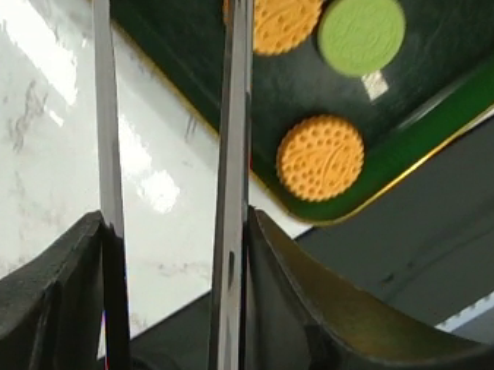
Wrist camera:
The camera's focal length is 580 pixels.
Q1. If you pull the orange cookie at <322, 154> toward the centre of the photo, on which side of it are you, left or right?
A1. Left

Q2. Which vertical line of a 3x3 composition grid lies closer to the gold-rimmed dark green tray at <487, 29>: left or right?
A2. Right

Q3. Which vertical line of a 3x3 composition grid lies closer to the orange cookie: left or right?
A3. Right

